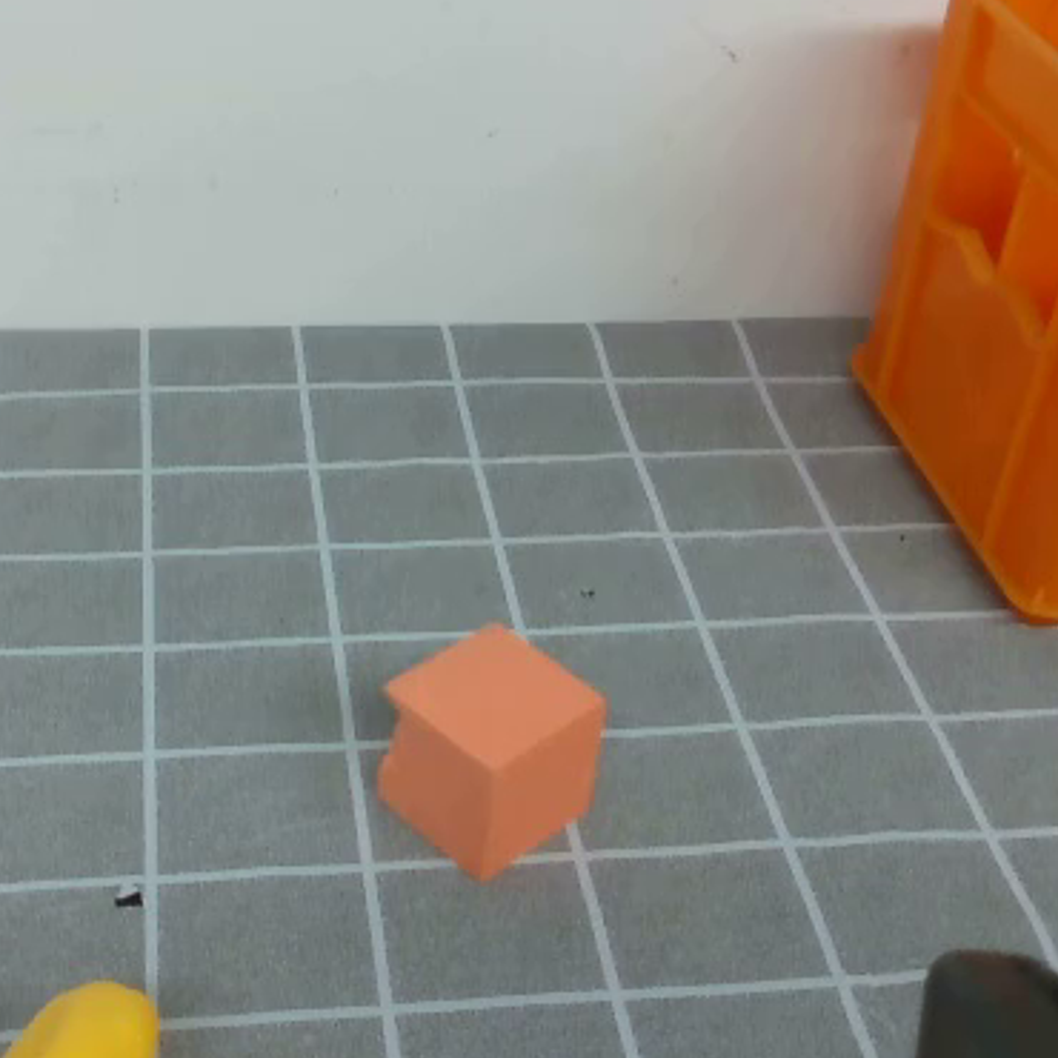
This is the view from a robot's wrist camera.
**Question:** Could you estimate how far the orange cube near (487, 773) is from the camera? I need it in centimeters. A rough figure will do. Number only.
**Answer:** 37

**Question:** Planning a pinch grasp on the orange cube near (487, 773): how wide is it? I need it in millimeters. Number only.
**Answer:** 50

